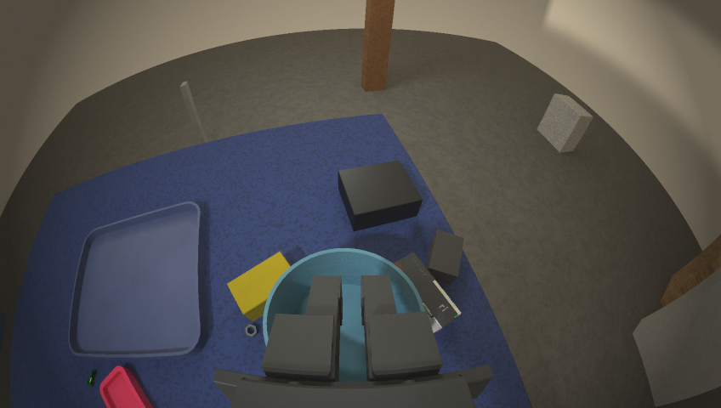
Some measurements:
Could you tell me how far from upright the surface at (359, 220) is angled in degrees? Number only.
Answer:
0
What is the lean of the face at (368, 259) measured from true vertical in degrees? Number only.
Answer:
2
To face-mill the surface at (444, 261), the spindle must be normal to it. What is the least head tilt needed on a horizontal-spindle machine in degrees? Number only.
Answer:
90
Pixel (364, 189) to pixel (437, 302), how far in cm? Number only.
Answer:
16.8
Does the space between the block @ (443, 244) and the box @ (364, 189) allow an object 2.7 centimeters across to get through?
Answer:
yep
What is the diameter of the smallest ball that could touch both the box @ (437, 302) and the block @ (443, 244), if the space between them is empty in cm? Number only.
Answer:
0.5
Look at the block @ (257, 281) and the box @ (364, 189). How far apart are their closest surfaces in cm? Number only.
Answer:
9.7
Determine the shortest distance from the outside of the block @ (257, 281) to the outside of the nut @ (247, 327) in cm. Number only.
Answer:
0.5
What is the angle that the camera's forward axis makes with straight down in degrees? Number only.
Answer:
39
